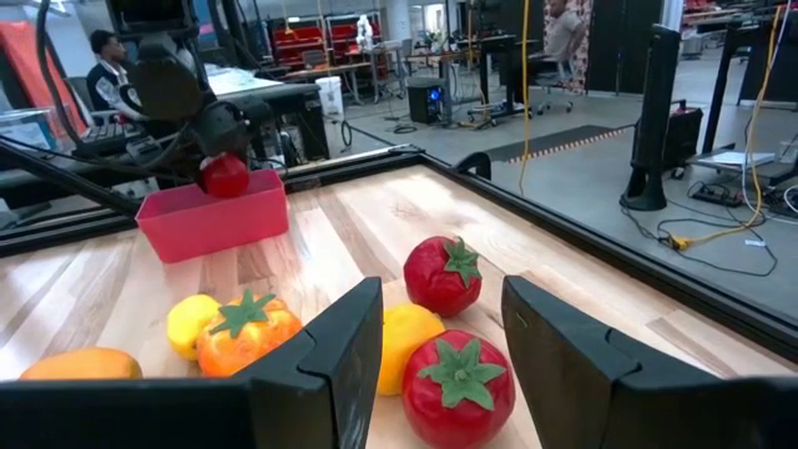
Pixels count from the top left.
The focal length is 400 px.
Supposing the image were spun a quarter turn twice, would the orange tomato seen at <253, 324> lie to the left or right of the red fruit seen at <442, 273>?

Right

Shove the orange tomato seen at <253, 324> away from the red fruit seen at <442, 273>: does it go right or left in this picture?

Left

